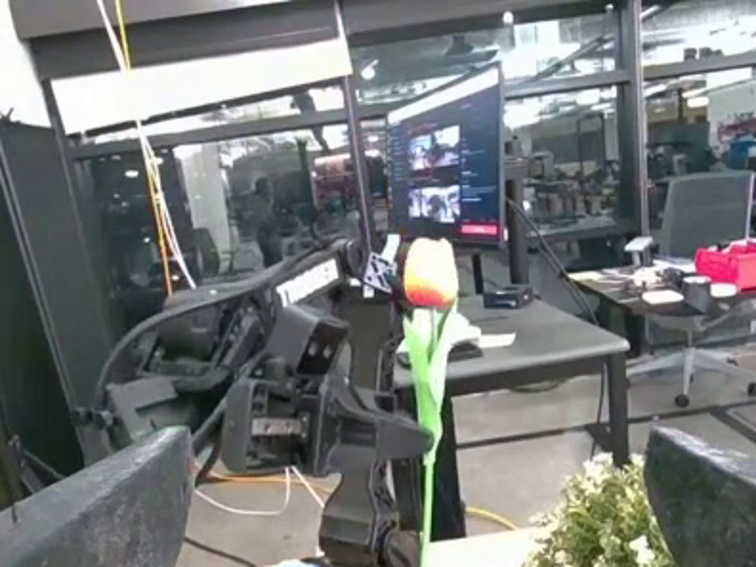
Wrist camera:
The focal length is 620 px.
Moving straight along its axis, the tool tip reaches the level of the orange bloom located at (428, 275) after 11.4 inches.
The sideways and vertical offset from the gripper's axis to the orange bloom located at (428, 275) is 1.0 inches to the right and 1.7 inches down.
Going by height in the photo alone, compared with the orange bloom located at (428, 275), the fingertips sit lower.
